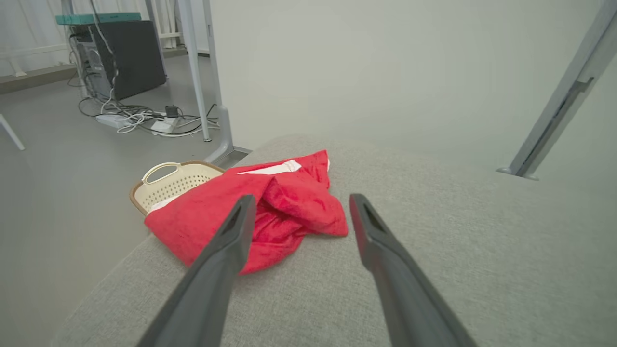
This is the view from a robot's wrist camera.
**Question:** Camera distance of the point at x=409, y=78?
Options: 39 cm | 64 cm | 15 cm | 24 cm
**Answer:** 64 cm

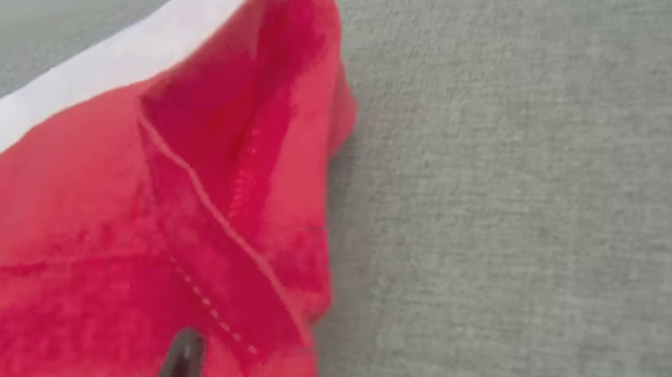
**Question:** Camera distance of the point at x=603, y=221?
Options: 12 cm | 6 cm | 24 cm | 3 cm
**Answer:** 12 cm

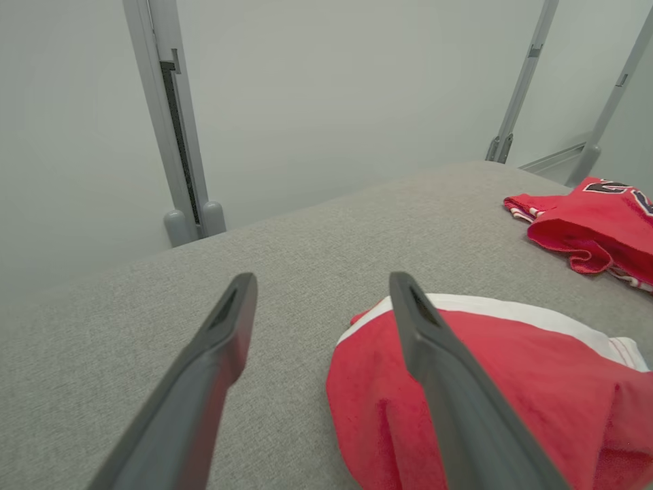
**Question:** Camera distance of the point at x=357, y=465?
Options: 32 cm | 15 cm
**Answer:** 15 cm

